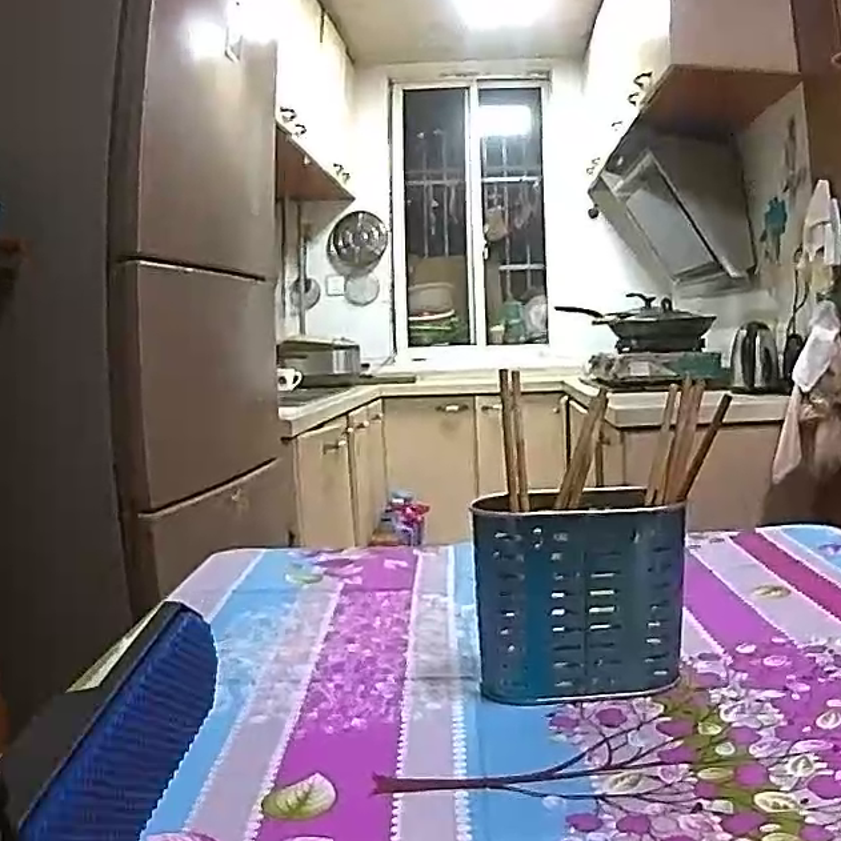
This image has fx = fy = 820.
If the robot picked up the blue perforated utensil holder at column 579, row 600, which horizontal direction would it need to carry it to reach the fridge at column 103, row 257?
Left.
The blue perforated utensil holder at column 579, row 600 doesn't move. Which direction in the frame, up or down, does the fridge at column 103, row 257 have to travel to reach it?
Down.
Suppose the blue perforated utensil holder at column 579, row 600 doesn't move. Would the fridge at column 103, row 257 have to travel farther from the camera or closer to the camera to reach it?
Closer.
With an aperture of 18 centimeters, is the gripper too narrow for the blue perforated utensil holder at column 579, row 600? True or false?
False.
